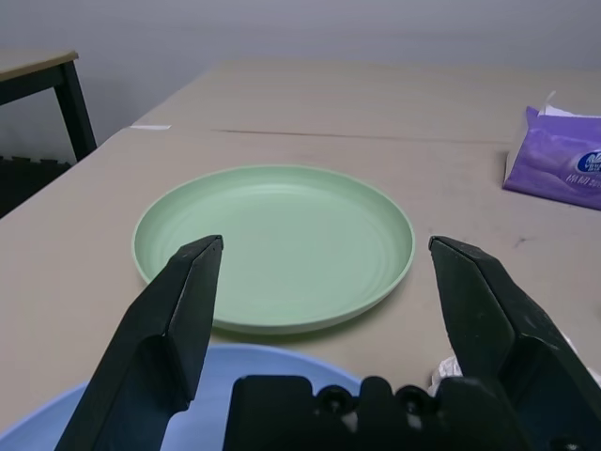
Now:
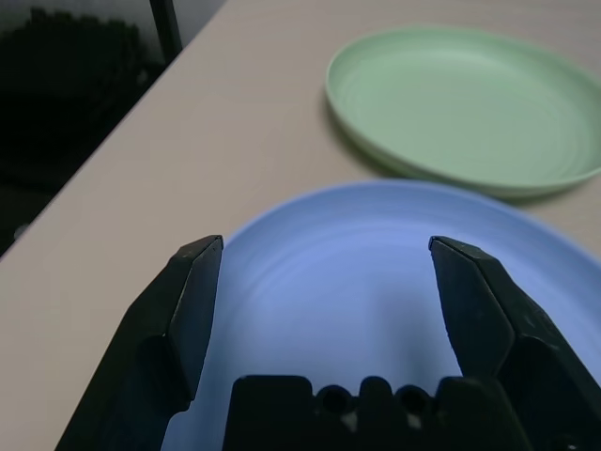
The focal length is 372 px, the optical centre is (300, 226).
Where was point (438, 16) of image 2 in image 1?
[288, 153]
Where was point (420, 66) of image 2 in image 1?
[253, 200]
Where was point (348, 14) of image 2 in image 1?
[206, 156]
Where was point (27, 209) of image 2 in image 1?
out of view
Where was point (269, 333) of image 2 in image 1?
out of view
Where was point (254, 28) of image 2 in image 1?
[108, 174]
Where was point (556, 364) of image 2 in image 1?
on the gripper
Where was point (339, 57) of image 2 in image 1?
[163, 200]
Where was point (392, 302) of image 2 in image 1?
out of view
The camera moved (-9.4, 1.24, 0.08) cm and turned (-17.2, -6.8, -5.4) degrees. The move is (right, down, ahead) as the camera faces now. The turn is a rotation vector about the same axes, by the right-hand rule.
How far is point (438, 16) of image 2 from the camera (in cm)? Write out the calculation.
Same point in image 1: (288, 153)
Lens distortion: small
With the camera's turn undone = (288, 153) rotated by (17.2, 6.8, 5.4) degrees = (347, 26)
Disparity in x = 347 - 438 = -91 px
Pixels from centre = 347 - 300 = 47 px
Depth = (focal length × move right - pixels from centre × move ahead) / disparity = (372 × (-9.4) - 47 × 0.08) / (-91) = (-3496.8 - 3.76) / (-91) = -3500.56 / (-91) = 38.5 cm
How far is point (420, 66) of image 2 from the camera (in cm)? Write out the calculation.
Same point in image 1: (253, 200)
Lens distortion: small
With the camera's turn undone = (253, 200) rotated by (17.2, 6.8, 5.4) degrees = (304, 80)
Disparity in x = 304 - 420 = -116 px
Pixels from centre = 304 - 300 = 4 px
Depth = (focal length × move right - pixels from centre × move ahead) / disparity = (372 × (-9.4) - 4 × 0.08) / (-116) = (-3496.8 - 0.32) / (-116) = -3497.12 / (-116) = 30.1 cm
